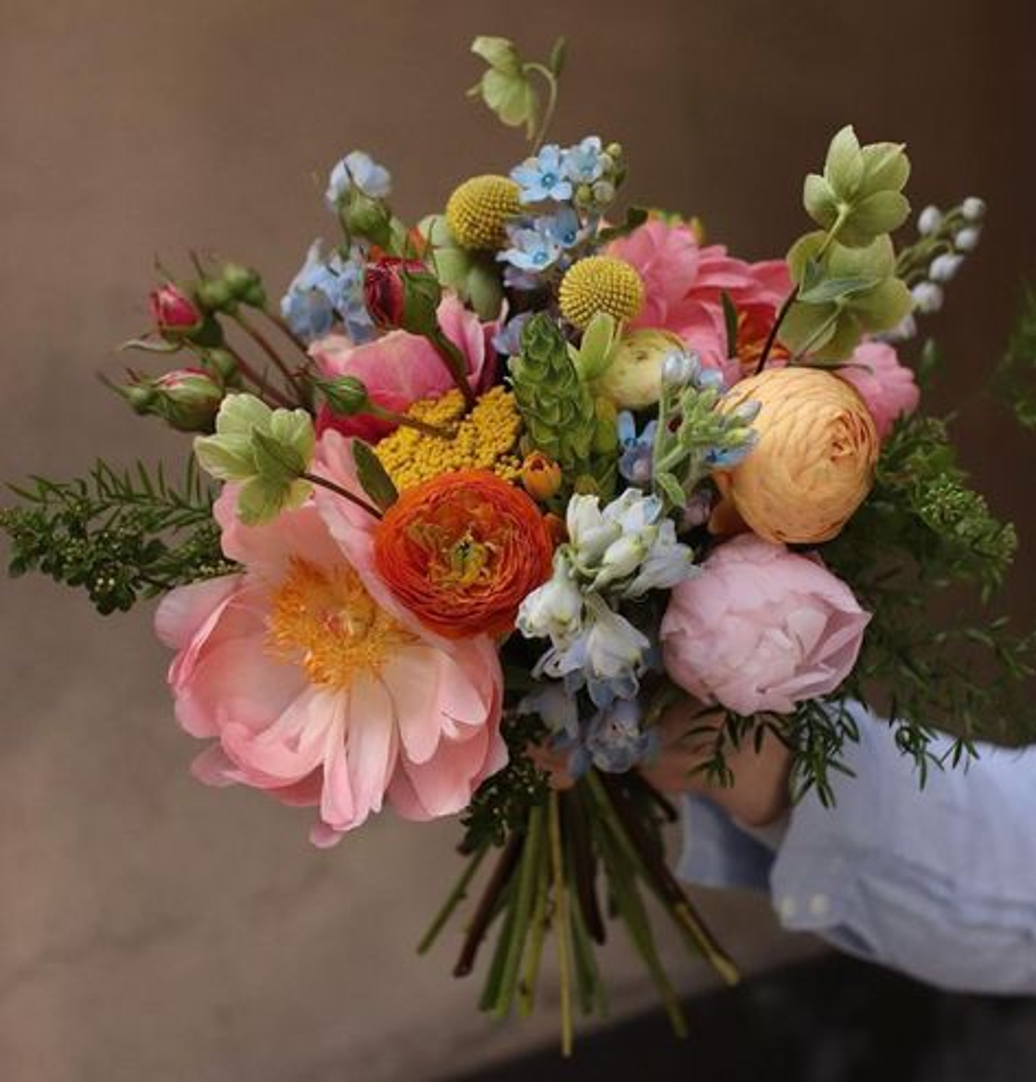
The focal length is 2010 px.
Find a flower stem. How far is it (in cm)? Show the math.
Location: (561, 923)
Edge pixels: (553, 789), (570, 1054)
Span in pixels = sqrt((570 - 553)^2 + (1054 - 789)^2) = 266 px
Actual span: about 11.5 cm
Distance = focal length * actual span / span in pixels = 2010 * 11.5 / 266 = 86.9 cm
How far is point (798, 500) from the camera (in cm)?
65.1
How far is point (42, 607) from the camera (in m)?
0.97
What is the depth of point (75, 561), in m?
0.69
